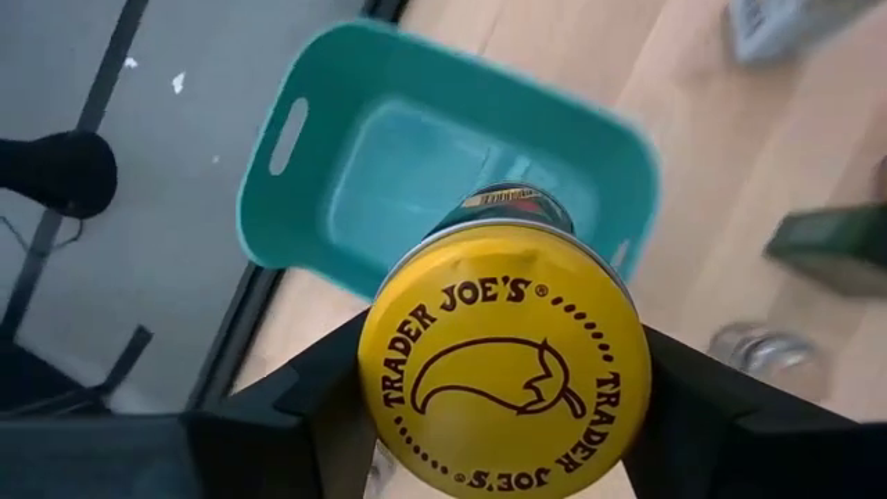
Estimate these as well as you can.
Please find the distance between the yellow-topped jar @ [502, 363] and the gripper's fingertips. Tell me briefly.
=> Distance from the claw tips to the yellow-topped jar @ [502, 363] is estimated at 41 millimetres.
